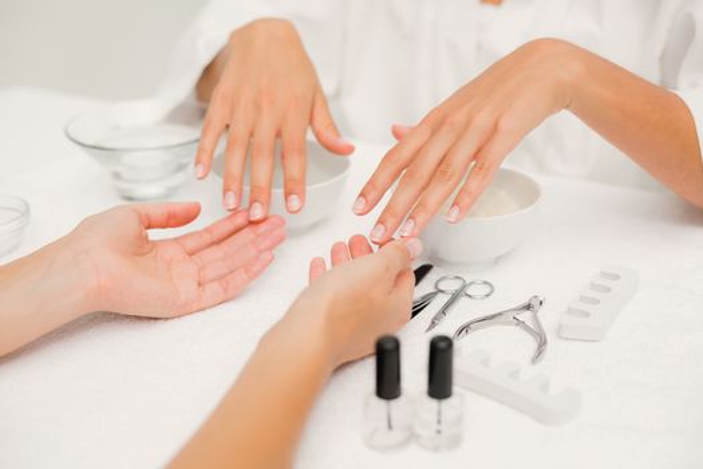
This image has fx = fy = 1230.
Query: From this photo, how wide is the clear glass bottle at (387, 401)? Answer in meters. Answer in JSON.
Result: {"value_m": 0.030}
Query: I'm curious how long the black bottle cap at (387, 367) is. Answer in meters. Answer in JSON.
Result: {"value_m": 0.040}
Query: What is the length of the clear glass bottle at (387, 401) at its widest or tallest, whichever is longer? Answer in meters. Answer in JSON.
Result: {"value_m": 0.074}
